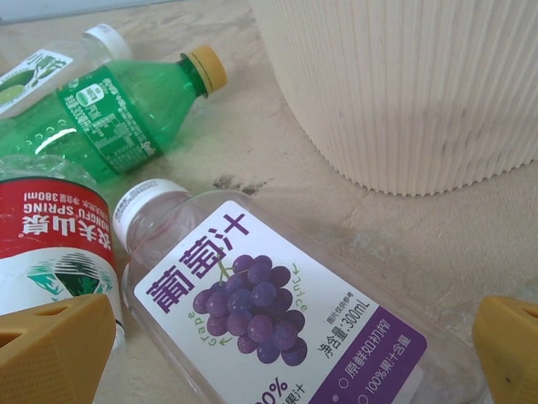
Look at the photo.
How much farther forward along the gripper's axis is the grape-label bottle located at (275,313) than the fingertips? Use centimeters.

1.9

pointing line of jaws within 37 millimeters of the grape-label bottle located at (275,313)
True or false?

true

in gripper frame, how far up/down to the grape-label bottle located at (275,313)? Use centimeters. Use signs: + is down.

2.0

